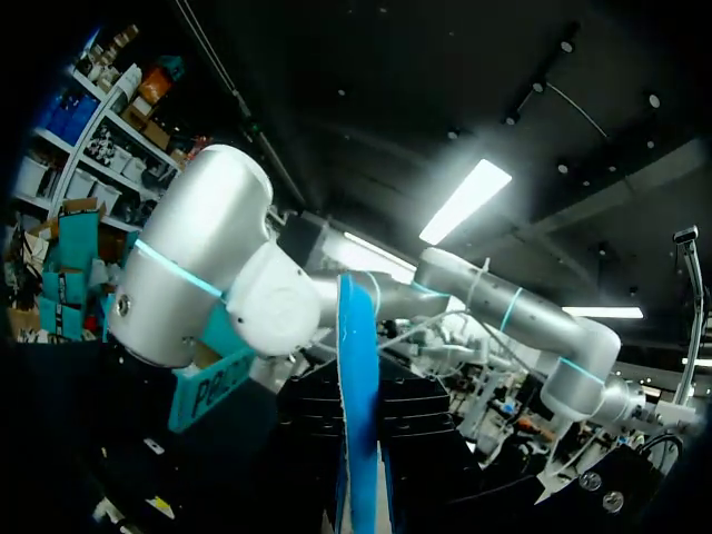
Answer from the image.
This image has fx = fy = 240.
hey which is further back, pixel column 185, row 339 or pixel column 328, row 158
I'd go with pixel column 328, row 158.
Which lies at a shorter distance from the camera: pixel column 189, row 274 or pixel column 384, row 207?
Pixel column 189, row 274 sits closer.
At what distance from the camera does pixel column 282, row 201 appear? In m, please.
4.63 m or so.
How much is the distance from pixel column 384, row 207 to pixel column 185, row 339? In m, please.
Roughly 4.42 m.
Estimate how far pixel column 354, row 94 lies from pixel column 189, row 274 in the physical scene. In m, please.
Just about 2.80 m.
